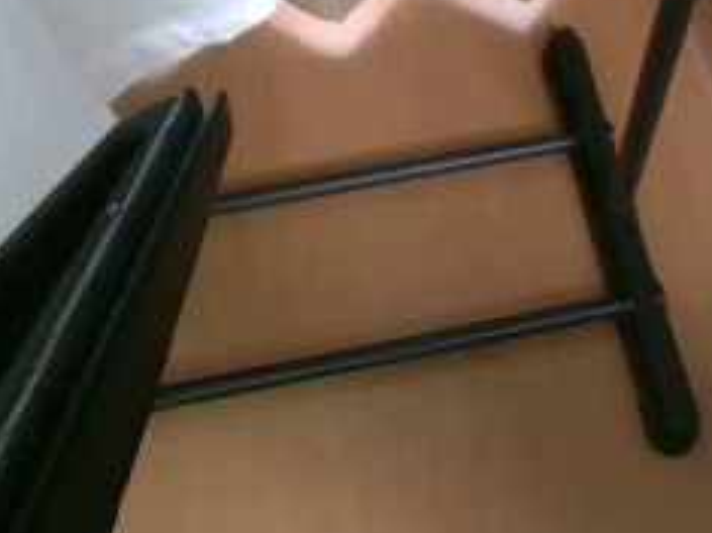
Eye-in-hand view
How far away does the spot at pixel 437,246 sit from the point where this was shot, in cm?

87.9 cm

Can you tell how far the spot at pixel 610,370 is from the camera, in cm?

81.8 cm

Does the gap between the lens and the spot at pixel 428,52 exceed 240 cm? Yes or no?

No

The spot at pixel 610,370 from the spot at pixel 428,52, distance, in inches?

14.2 in

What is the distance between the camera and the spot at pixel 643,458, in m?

0.787 m

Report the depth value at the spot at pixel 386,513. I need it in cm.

79.6 cm

